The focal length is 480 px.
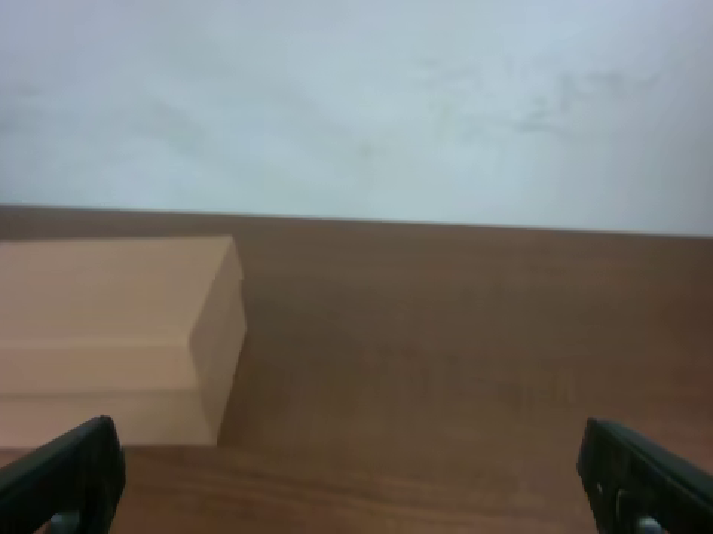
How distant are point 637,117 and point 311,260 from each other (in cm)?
41.2

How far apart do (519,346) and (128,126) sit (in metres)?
0.56

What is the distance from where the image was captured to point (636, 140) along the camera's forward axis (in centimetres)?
56.3

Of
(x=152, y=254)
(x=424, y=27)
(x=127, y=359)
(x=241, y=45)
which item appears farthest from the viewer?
(x=241, y=45)

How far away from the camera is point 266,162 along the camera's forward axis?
0.64 m

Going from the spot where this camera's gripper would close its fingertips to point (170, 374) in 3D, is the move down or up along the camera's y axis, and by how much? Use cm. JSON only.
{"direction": "down", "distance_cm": 3.3}

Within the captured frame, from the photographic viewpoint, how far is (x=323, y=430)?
358 mm

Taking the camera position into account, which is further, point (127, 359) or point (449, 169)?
point (449, 169)

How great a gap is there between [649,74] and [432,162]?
0.25m

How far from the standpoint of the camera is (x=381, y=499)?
0.31m

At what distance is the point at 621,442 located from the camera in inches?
3.25

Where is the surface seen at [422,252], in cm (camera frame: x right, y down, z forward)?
(8.0, -1.7, 58.6)

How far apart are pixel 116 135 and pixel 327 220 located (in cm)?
31.0

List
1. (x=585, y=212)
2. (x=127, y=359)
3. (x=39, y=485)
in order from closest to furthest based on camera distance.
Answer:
(x=39, y=485)
(x=127, y=359)
(x=585, y=212)

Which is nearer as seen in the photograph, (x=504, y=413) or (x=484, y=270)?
(x=504, y=413)

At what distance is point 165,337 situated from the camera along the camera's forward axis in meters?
0.29

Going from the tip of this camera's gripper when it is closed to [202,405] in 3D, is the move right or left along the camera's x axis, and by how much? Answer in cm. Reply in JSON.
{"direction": "left", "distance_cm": 10.3}

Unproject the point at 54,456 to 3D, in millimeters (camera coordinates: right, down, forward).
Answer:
(-47, 29, 74)

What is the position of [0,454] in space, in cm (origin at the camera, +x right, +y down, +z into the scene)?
(-25.6, 13.5, 34.4)

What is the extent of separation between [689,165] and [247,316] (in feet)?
1.77

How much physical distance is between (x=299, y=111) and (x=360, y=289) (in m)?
0.25

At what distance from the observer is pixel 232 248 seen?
394 millimetres

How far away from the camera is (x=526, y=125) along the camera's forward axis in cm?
57.2

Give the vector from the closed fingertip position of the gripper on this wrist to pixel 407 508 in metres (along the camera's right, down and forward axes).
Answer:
(0.033, 0.118, 0.209)

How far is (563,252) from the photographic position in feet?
1.90

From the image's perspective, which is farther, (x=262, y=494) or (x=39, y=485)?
(x=262, y=494)

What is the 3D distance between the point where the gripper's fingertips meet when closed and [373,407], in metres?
0.29
